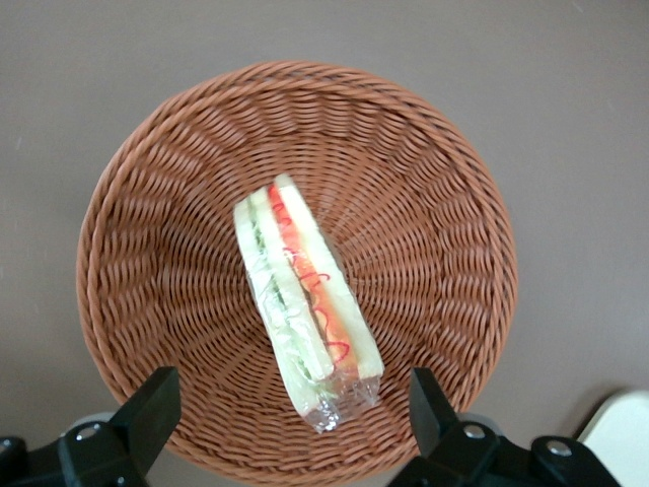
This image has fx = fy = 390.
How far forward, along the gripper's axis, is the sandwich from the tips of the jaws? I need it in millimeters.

56 mm

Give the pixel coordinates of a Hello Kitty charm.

No Hello Kitty charm in view, so I can't say.

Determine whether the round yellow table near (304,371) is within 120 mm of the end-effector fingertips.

This photo doesn't show any round yellow table.

